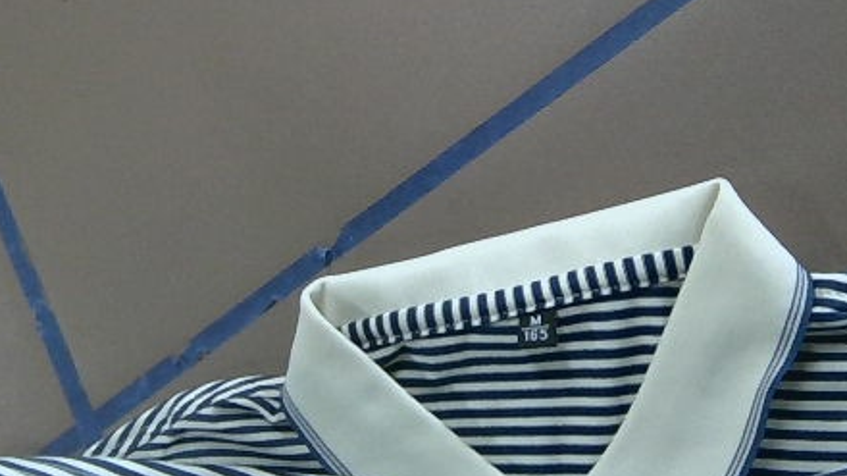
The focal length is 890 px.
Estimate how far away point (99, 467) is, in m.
0.33
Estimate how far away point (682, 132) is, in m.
0.31
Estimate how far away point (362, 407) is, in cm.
29.9
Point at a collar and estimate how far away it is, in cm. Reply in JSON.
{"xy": [680, 449], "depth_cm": 26.2}
